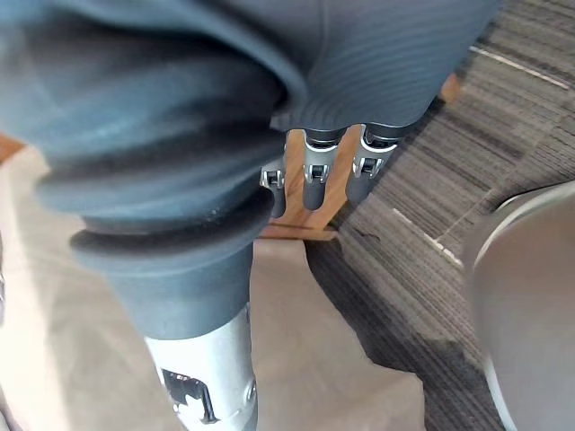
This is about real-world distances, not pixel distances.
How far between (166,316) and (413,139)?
669 millimetres

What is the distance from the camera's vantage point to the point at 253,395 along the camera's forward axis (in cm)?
8.9

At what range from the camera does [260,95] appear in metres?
0.054

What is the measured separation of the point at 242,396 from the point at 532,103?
0.700 metres

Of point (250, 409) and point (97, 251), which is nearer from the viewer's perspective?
point (97, 251)

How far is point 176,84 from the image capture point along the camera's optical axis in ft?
0.132

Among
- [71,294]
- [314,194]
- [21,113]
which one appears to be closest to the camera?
[21,113]

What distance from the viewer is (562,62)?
1.559 ft

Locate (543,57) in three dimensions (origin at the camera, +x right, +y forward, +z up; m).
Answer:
(0.495, 0.493, 0.320)

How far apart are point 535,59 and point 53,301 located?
33.27 inches

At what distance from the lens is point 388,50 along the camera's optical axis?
60 mm

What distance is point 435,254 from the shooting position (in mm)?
566

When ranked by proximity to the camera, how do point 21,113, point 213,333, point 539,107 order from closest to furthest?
point 21,113
point 213,333
point 539,107

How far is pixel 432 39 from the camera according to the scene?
5.8 cm

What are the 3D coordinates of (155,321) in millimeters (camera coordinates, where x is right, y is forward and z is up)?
(-29, 64, -22)

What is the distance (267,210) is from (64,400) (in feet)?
0.907

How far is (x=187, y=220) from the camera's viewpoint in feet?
0.173

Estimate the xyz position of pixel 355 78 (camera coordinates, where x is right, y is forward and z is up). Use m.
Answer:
(0.019, 0.067, 0.037)

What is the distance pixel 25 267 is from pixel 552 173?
0.782 metres

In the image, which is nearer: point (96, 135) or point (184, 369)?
point (96, 135)

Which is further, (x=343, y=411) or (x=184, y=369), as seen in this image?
(x=343, y=411)

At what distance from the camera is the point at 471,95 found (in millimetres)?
548

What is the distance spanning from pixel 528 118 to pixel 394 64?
0.639 meters
